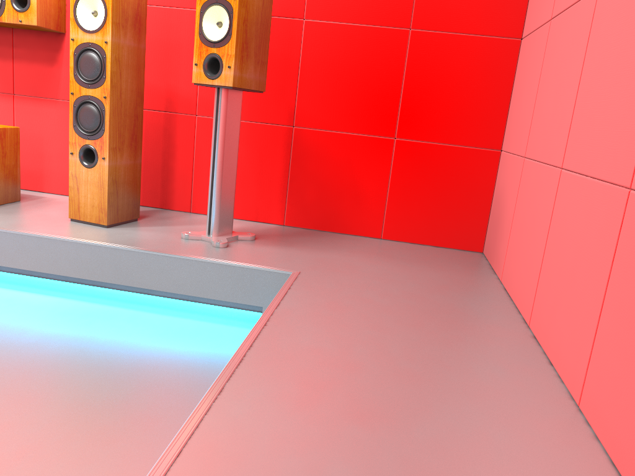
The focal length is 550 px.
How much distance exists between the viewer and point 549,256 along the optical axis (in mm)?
1612

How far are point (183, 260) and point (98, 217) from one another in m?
0.55

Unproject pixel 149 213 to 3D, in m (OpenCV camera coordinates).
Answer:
(-0.84, -0.12, 2.76)

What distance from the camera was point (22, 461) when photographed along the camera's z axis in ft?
4.07

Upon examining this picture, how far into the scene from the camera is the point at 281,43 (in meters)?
2.63

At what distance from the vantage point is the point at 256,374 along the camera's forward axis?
1235 millimetres

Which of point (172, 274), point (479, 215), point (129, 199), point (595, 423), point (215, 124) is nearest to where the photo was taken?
point (595, 423)

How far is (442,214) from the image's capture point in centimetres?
269

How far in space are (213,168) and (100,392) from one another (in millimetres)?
1049

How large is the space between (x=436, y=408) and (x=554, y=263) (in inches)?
25.2

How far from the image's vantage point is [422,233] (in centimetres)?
272

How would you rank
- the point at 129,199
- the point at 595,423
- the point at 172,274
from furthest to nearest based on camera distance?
the point at 129,199 → the point at 172,274 → the point at 595,423

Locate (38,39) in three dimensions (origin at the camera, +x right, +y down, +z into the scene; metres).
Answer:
(-1.42, -1.01, 2.80)

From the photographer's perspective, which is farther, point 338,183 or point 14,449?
point 338,183

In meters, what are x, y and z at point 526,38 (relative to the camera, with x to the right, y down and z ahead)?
(0.90, -0.87, 2.38)

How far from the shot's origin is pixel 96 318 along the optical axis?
2050mm

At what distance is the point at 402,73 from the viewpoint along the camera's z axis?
2.58 meters

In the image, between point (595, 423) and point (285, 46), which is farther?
point (285, 46)

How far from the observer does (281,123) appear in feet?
8.88

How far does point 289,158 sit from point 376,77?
0.57m

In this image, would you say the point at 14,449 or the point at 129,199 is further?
the point at 129,199

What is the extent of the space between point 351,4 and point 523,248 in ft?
4.58

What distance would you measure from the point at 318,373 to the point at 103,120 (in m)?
1.56
